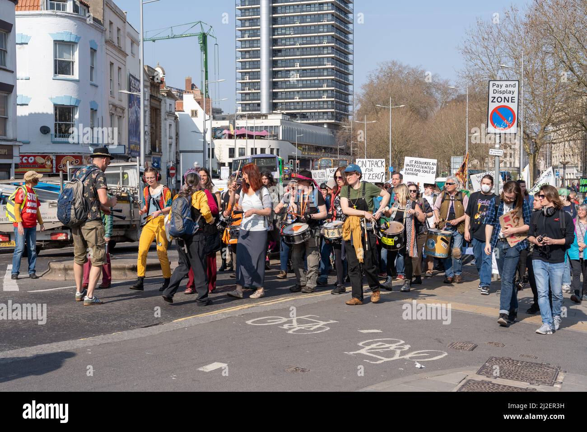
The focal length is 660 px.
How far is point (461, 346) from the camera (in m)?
7.21
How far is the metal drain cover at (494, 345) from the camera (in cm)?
734.2
